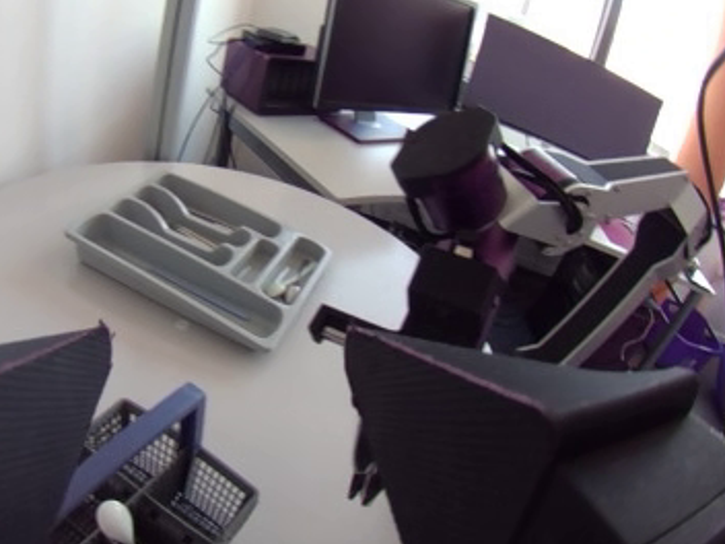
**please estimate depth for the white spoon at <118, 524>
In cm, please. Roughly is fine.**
Roughly 27 centimeters from the viewpoint.

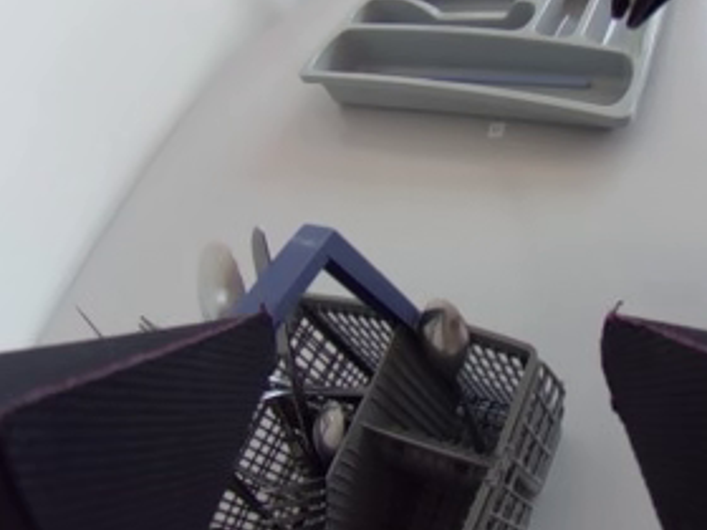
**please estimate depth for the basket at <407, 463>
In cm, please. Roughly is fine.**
Roughly 29 centimeters from the viewpoint.

